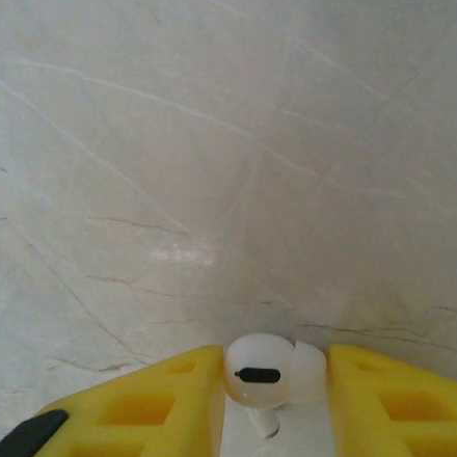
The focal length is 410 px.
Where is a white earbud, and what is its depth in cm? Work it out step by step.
Position in the image: (271, 372)
Opposite edges: (236, 401), (310, 346)
Size in pixels = √((310 − 236)² + (401 − 346)²) = 92 px
Actual size ≈ 2.0 cm
Depth = focal length × actual size / size in pixels = 410 × 2.0 / 92 = 8.9 cm
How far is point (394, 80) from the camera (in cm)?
6.4
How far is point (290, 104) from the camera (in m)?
0.070
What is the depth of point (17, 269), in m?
0.106
